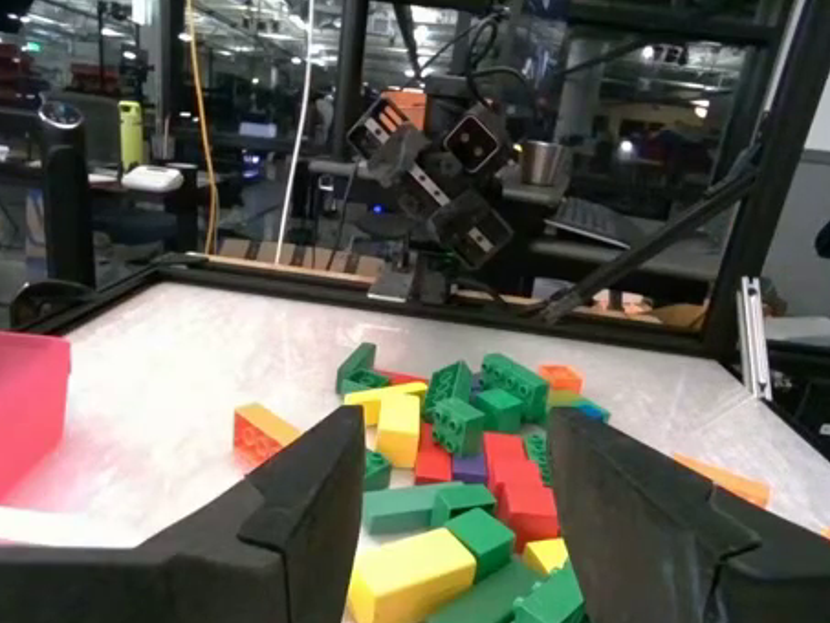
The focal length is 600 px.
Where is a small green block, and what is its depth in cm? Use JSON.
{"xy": [480, 532], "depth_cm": 31.7}
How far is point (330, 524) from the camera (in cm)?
7.7
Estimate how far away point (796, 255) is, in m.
1.031
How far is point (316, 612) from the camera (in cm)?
7.2
